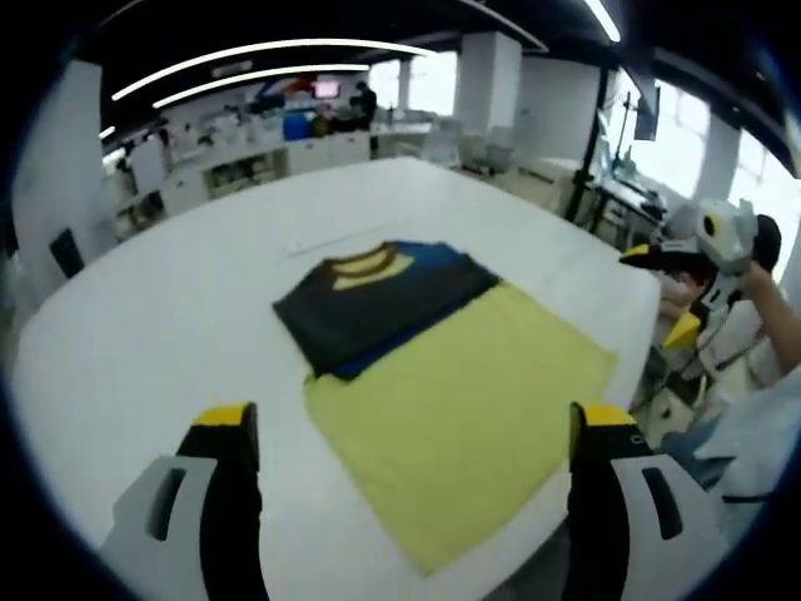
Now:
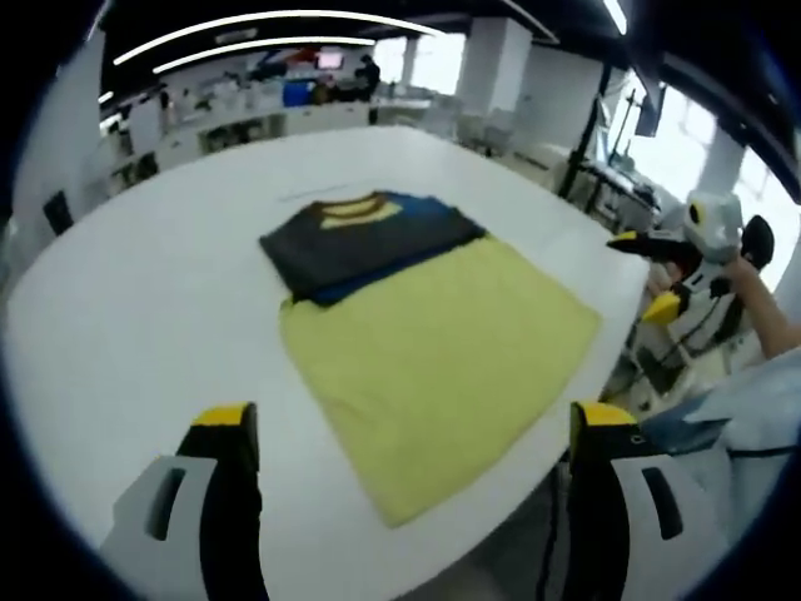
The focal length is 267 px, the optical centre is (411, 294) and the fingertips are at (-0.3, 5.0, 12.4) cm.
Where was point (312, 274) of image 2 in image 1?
[331, 345]
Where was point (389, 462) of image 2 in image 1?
[419, 523]
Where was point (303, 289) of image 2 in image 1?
[324, 362]
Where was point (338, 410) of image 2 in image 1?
[369, 483]
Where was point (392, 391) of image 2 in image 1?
[417, 461]
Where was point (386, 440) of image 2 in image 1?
[414, 504]
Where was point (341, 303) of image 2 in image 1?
[362, 375]
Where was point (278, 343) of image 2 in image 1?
[305, 420]
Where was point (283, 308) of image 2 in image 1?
[306, 384]
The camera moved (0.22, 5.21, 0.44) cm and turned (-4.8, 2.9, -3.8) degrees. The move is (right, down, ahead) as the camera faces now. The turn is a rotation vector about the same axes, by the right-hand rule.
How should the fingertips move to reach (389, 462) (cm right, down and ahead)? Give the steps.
Match in image 1: (419, 523)
Lens distortion: too large to triangulate
Depth by eye ≈ 17.6 cm
Right of the camera ≈ -1.7 cm
Down from the camera ≈ 13.0 cm
Offset = (right, down, depth) − fingertips = (-1.7, 13.0, 17.6) − (-0.3, 5.0, 12.4) = (-1.4, 8.0, 5.2) cm
Between the fingers? no
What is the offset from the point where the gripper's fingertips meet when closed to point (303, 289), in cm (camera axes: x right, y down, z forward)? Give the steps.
Match in image 1: (324, 362)
Lens distortion: too large to triangulate
Depth by eye ≈ 27.9 cm
Right of the camera ≈ -12.0 cm
Down from the camera ≈ -0.5 cm
Offset = (right, down, depth) − fingertips = (-12.0, -0.5, 27.9) − (-0.3, 5.0, 12.4) = (-11.7, -5.5, 15.5) cm
Between the fingers? no
